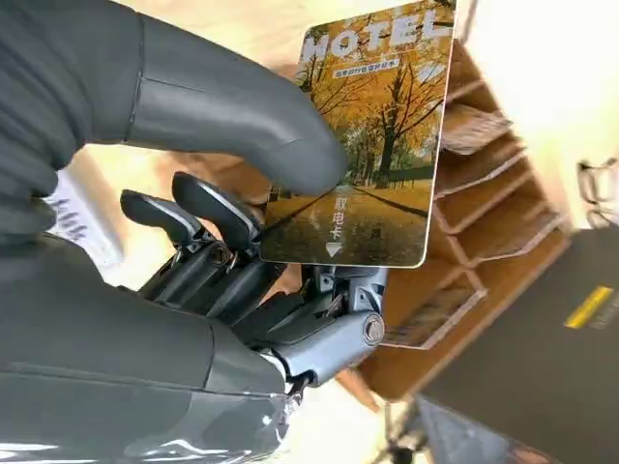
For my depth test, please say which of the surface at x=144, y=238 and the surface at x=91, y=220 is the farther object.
the surface at x=144, y=238

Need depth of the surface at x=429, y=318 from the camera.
about 24 centimeters

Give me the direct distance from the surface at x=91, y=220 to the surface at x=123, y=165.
about 4 centimeters

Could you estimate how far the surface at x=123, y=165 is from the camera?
about 27 centimeters

